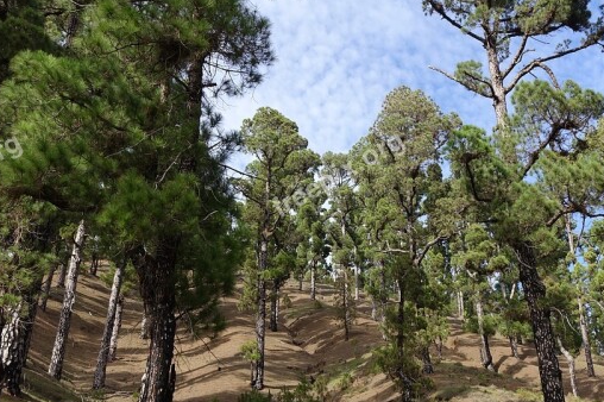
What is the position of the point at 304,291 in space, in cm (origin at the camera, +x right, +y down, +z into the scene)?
(59, 1122, 5816)

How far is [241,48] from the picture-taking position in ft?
32.4

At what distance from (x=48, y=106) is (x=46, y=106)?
2 cm

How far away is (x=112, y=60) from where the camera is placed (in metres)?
8.46

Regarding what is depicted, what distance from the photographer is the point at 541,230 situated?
12314mm

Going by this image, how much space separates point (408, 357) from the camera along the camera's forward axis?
12.5 m

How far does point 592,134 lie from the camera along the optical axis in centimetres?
1961

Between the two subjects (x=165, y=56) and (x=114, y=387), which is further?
(x=114, y=387)

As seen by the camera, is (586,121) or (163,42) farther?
(586,121)

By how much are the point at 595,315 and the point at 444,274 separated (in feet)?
27.2

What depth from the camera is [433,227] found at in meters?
21.6

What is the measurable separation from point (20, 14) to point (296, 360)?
73.6 ft

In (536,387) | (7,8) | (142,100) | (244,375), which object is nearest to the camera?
(142,100)

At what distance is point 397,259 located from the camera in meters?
13.9

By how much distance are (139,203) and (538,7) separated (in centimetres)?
1275

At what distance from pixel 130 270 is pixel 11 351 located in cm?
944

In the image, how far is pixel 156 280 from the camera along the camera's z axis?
28.6 ft

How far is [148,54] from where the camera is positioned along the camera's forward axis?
9.27 m

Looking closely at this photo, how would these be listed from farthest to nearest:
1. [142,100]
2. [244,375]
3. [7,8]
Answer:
[244,375] > [7,8] > [142,100]

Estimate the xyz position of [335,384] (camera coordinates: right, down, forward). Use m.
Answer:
(1.73, 9.01, 22.85)

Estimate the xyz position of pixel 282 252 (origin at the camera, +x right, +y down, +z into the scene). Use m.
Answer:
(-0.97, 2.90, 26.56)

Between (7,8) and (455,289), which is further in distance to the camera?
(455,289)

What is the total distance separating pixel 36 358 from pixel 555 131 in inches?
982
